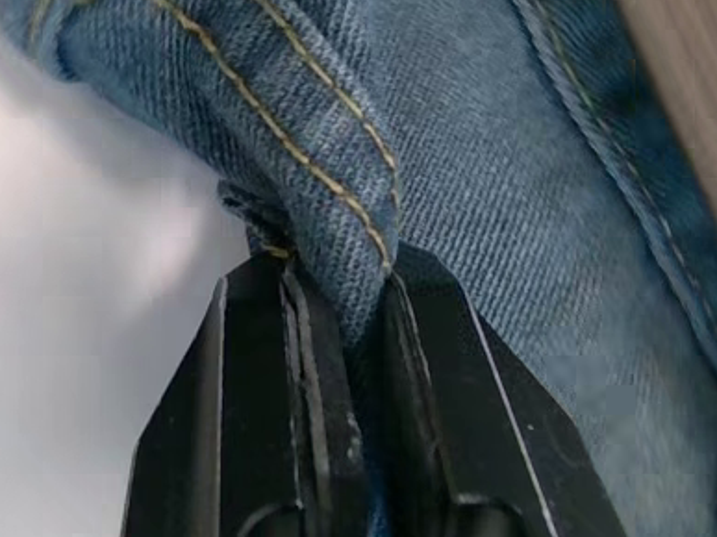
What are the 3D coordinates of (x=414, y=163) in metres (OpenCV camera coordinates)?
(0.007, -0.014, 0.101)

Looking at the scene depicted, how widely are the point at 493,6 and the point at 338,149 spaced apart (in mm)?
48

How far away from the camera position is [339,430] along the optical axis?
0.065 metres

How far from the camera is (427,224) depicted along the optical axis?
0.101m

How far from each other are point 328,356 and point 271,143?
0.075 ft

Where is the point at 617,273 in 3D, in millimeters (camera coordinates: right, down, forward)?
(40, 0, 120)

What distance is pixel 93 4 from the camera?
0.075 m

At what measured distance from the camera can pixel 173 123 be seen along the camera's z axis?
0.275ft

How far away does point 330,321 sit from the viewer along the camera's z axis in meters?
0.073

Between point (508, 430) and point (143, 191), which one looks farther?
point (143, 191)

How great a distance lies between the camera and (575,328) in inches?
4.50

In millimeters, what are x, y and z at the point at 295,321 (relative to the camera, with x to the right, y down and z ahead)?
(-6, 5, 72)

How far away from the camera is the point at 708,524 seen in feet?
0.424

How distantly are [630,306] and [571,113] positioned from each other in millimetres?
32

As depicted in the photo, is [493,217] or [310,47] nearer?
[310,47]

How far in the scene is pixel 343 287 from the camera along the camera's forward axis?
3.01 inches

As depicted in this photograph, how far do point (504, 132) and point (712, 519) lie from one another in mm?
74

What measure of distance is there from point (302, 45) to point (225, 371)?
0.115ft

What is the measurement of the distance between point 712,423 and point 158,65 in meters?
0.108

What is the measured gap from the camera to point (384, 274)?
0.077 metres
